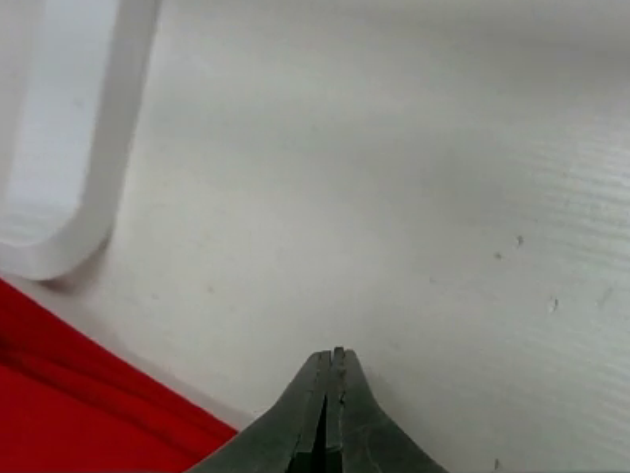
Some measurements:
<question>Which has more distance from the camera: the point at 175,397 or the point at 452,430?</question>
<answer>The point at 175,397</answer>
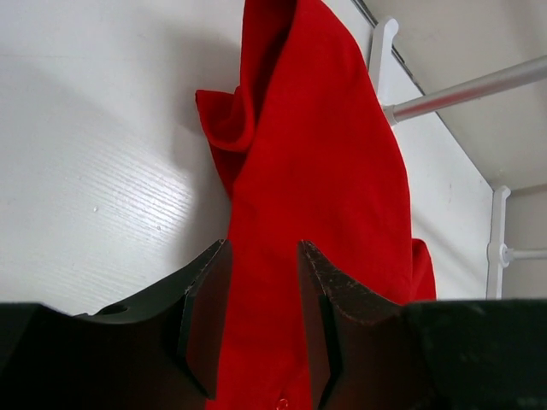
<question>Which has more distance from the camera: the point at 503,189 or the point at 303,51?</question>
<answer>The point at 503,189</answer>
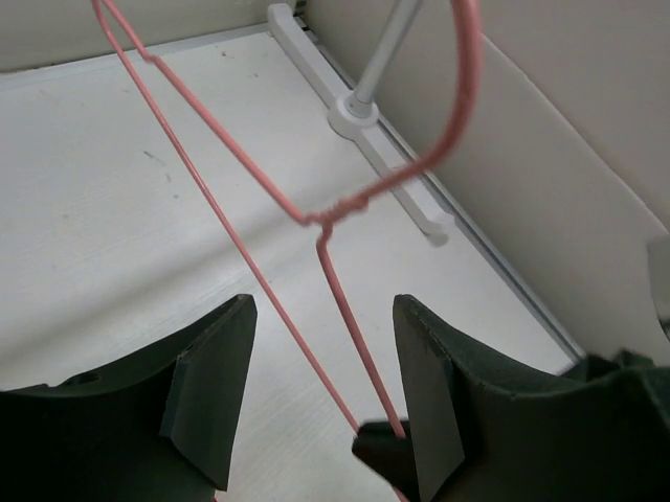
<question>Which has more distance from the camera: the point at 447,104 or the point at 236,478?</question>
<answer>The point at 447,104</answer>
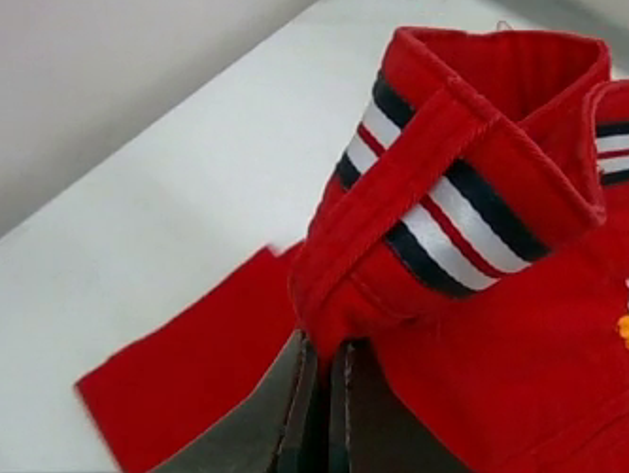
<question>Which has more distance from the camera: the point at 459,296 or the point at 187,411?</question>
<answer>The point at 187,411</answer>
